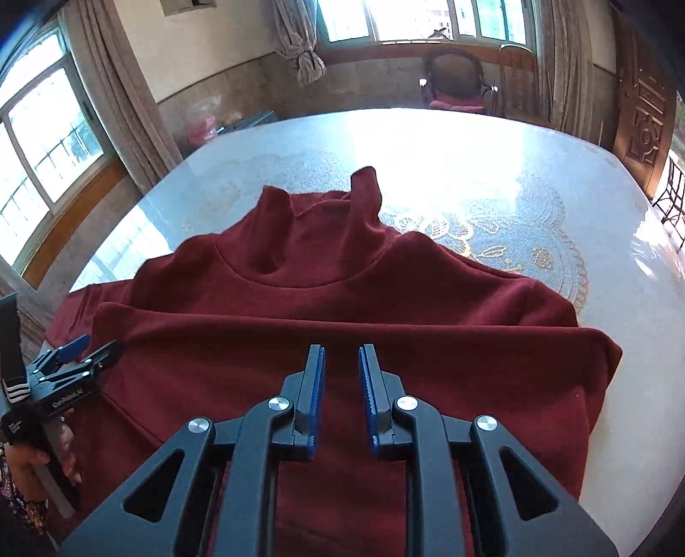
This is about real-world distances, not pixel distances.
What distance separates pixel column 368, row 94 from pixel column 322, row 154?

2.304 m

Which has the larger distance to the camera, pixel column 539, row 366 or pixel column 322, row 154?

pixel column 322, row 154

How far is pixel column 397, row 388 from where the picture was taken?

0.085 m

Who's farther from the camera here, pixel column 148, row 297 or pixel column 418, row 280?

pixel column 148, row 297

Pixel column 368, row 94 — depth?

1.954 m

